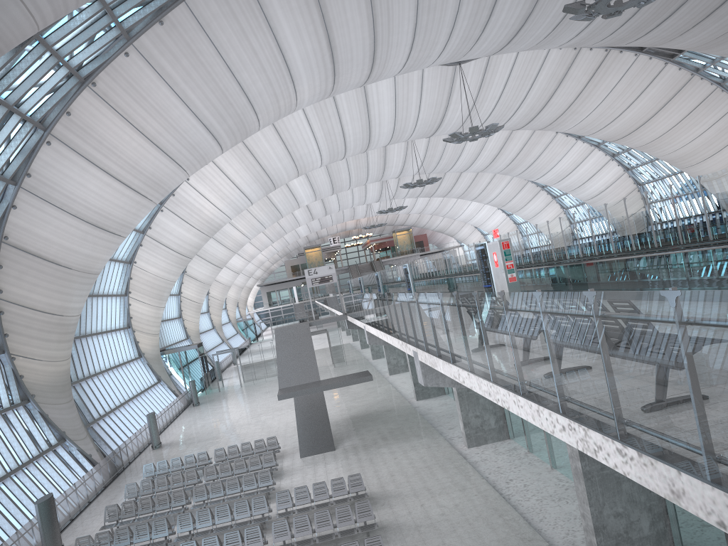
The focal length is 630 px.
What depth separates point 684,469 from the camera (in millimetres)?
3596

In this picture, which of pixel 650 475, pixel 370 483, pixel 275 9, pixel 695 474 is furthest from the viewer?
pixel 275 9

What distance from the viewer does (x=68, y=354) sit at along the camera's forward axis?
95.0 ft

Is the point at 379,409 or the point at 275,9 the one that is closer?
the point at 275,9

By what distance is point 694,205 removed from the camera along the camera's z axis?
1288 centimetres

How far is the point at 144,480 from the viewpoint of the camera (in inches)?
901

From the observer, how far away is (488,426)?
22.4m

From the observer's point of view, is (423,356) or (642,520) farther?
(642,520)

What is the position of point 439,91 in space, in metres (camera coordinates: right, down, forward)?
(5.23, -12.54, 43.52)

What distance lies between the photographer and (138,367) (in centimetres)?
4329

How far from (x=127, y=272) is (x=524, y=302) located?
133ft

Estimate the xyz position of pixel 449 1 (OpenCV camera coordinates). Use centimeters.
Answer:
(363, -1151, 2668)

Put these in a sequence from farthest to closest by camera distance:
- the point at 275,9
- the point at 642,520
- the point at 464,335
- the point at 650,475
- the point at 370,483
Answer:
1. the point at 275,9
2. the point at 370,483
3. the point at 642,520
4. the point at 464,335
5. the point at 650,475

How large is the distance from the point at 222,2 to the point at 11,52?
24.9 feet

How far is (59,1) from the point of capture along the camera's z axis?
13.7 meters

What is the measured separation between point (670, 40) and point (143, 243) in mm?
34006

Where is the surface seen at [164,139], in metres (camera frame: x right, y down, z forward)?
(-8.23, -5.50, 26.02)

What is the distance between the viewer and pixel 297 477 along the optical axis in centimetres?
2254

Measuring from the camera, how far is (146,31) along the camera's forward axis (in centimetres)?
2186

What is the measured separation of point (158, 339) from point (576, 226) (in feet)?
121

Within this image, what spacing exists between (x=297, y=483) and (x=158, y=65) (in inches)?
625

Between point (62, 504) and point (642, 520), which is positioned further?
point (62, 504)

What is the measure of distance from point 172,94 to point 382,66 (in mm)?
10646
